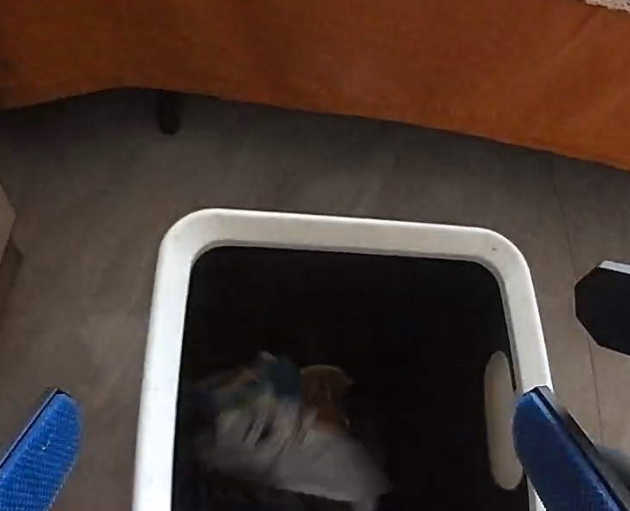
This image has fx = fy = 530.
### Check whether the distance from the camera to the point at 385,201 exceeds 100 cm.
No

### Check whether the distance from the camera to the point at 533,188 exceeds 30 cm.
Yes

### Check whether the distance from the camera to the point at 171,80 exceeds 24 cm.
Yes

